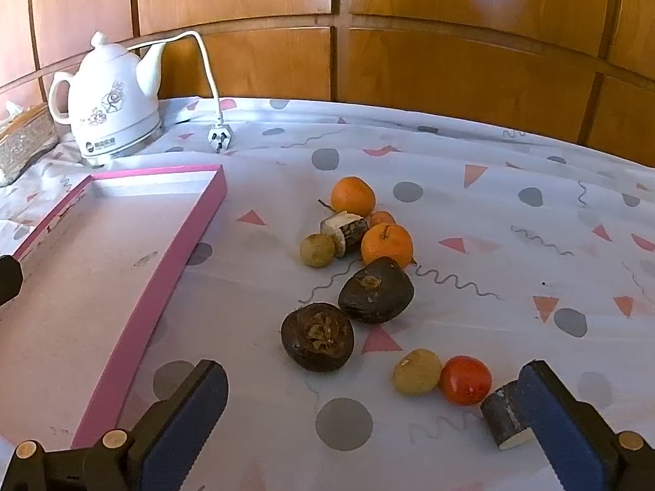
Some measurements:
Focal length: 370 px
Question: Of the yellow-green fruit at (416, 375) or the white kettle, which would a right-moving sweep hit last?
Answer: The yellow-green fruit.

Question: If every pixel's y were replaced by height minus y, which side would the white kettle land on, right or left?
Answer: Left.

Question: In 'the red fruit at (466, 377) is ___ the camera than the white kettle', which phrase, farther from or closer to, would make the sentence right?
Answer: Closer to.

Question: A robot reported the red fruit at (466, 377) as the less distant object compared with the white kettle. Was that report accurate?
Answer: Yes.

